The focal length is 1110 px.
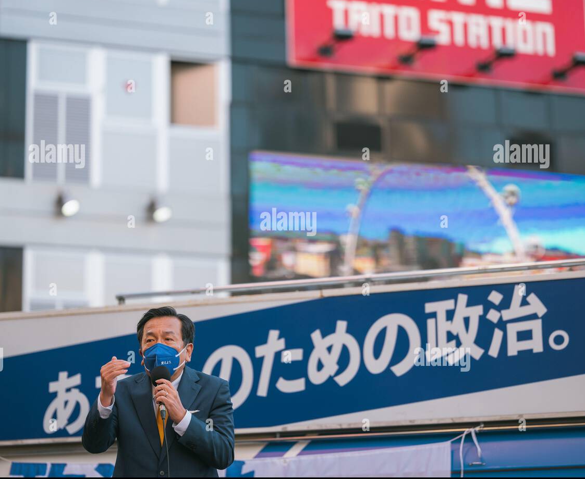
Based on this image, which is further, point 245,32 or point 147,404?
point 245,32

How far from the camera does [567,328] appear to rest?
9.09 meters

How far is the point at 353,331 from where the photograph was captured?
939 cm

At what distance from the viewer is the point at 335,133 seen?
20923 millimetres

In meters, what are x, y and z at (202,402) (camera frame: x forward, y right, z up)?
(6.71, -0.54, -0.99)

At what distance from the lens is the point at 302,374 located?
934 cm

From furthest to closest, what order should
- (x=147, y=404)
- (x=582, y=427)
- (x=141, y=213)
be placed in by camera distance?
(x=141, y=213)
(x=582, y=427)
(x=147, y=404)

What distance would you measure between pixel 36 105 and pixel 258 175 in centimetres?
407

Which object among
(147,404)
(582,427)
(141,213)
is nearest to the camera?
(147,404)

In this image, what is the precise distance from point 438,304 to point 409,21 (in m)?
13.4

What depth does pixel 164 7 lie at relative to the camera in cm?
2054

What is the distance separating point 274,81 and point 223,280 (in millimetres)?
4046

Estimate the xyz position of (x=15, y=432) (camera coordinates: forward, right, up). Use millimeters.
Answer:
(9707, -2424, -1688)

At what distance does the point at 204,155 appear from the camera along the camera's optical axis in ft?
65.4

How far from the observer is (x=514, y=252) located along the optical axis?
20.2 metres

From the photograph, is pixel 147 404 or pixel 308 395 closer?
pixel 147 404

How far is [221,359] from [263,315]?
52cm

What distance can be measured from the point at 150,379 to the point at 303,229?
12969mm

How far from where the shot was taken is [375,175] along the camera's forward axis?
67.4ft

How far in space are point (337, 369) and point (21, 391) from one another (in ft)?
9.28

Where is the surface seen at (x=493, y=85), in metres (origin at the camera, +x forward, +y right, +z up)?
(22.02, 3.97, 3.04)

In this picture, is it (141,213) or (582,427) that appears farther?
(141,213)
